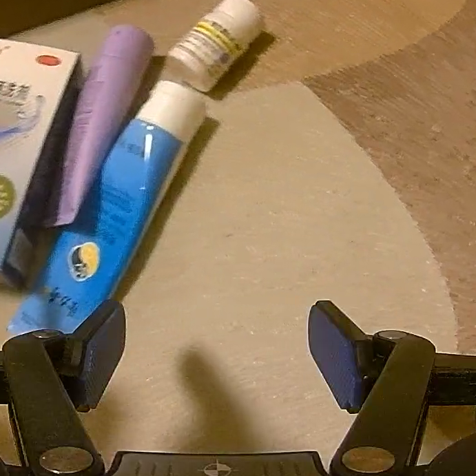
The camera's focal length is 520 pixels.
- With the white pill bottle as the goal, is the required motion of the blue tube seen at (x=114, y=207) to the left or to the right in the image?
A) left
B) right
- B
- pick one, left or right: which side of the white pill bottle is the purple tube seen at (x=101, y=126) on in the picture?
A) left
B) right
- A
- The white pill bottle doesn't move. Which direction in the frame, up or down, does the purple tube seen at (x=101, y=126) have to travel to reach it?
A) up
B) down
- A
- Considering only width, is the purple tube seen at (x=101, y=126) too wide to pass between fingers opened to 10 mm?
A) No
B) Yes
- B
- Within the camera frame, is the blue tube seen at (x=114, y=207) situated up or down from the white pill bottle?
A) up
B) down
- B
